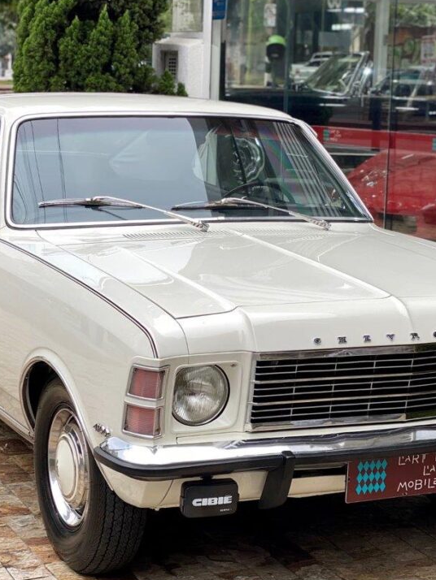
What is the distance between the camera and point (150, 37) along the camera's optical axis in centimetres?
1146

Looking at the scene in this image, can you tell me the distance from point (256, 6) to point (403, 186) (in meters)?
3.03

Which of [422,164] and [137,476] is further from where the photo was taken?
[422,164]

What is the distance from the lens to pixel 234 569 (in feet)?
13.7

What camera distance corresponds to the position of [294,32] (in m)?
12.0

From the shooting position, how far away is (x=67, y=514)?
4160 mm

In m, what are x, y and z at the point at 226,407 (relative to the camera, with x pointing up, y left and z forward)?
(-0.40, -0.03, 3.65)

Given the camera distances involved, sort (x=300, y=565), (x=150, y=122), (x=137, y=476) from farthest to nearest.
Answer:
(x=150, y=122) > (x=300, y=565) > (x=137, y=476)

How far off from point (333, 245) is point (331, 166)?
34.9 inches

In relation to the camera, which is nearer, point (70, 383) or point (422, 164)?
point (70, 383)

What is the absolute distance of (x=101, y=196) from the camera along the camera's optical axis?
16.0ft

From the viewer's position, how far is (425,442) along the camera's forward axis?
12.6 feet

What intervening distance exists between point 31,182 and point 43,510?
1500 millimetres

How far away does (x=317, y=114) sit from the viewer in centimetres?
1180

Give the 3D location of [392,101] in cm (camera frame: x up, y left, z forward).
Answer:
(192, -177, 1089)

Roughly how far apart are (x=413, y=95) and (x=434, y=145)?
58 cm

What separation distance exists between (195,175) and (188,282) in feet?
4.14

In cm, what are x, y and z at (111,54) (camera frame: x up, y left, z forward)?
(248, 112, 1129)

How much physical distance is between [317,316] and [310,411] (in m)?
0.34

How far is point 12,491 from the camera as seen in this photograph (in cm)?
493

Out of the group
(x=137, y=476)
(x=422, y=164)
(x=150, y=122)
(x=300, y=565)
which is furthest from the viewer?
(x=422, y=164)

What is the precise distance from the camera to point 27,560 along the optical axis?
13.7 feet

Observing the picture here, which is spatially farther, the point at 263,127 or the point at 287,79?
the point at 287,79
